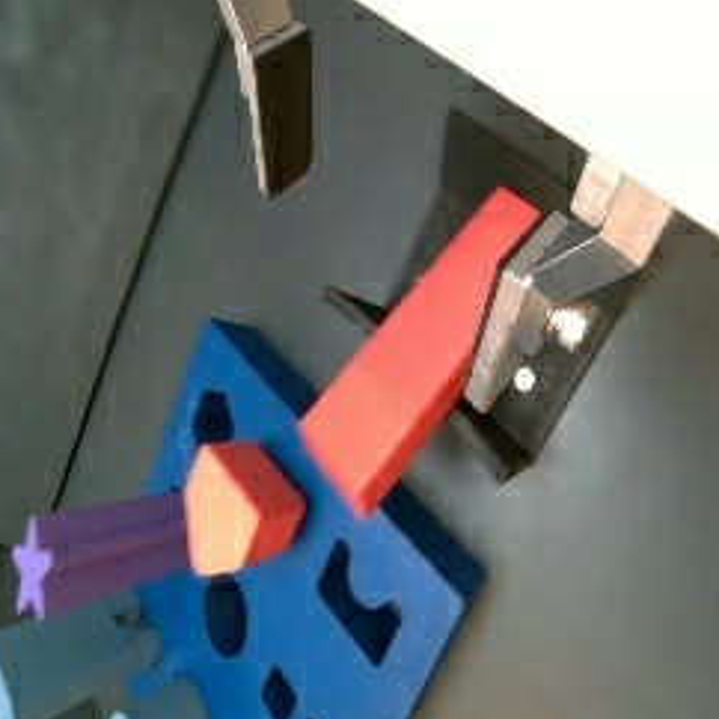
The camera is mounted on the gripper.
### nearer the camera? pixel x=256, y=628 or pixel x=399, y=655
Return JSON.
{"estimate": "pixel x=399, y=655"}

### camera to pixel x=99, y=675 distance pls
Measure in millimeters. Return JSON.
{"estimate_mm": 304}

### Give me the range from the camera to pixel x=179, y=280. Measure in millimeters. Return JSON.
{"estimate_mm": 432}

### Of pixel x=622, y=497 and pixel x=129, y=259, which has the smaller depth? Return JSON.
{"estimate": "pixel x=622, y=497"}

